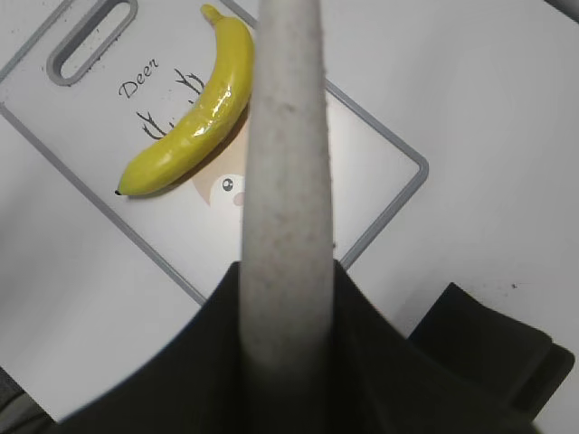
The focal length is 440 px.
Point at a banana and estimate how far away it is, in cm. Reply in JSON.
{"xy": [213, 115], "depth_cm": 37.1}
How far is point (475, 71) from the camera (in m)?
0.38
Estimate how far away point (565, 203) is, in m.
0.37
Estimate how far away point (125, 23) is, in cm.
42.3
